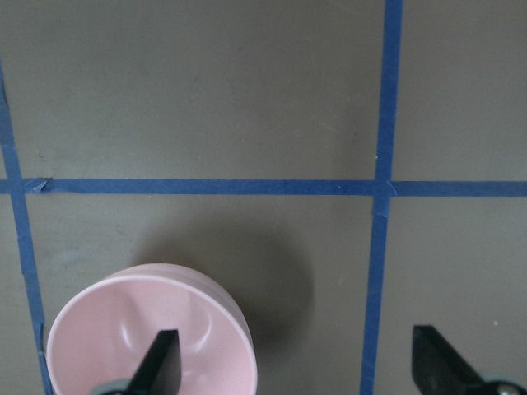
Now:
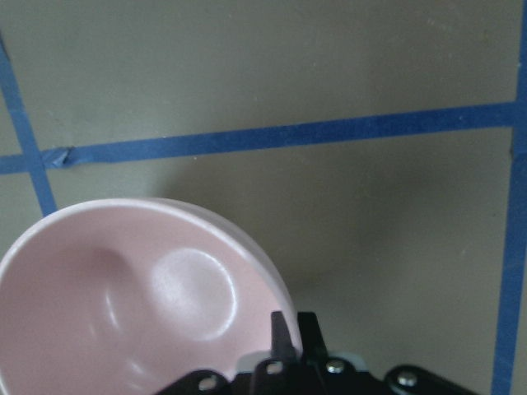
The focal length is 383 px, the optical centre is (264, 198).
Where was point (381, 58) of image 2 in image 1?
[288, 142]
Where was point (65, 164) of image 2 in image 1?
[43, 190]
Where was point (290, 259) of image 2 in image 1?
[216, 278]
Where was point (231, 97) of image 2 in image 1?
[181, 155]
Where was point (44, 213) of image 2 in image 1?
[17, 228]
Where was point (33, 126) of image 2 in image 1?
[20, 159]
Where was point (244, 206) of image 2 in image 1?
[184, 235]
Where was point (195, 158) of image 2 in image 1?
[149, 196]
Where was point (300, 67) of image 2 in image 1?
[233, 141]
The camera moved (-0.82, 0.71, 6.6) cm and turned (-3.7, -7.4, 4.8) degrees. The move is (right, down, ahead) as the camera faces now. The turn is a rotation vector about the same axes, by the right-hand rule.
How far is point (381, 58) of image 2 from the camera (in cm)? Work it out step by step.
In image 1: (288, 142)
Lens distortion: small
Without the rotation = (288, 142) rotated by (3.7, 7.4, -4.8) degrees = (333, 111)
Parallax in y = 111 - 58 = 53 px
Pixels from centre = 111 - 198 = -87 px
Depth = (focal length * move down - pixels from centre * move ahead) / parallax = (383 * 0.71 - (-87) * 6.6) / 53 = (271.93 - (-574.2)) / 53 = 846.13 / 53 = 16.0 cm
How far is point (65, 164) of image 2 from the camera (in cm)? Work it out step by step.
In image 1: (43, 190)
Lens distortion: small
Without the rotation = (43, 190) rotated by (3.7, 7.4, -4.8) degrees = (103, 182)
Parallax in x = 103 - 65 = 38 px
Pixels from centre = 103 - 264 = -161 px
Depth = (focal length * move right - pixels from centre * move ahead) / parallax = (383 * (-0.82) - (-161) * 6.6) / 38 = (-314.06 - (-1062.6)) / 38 = 748.54 / 38 = 19.7 cm
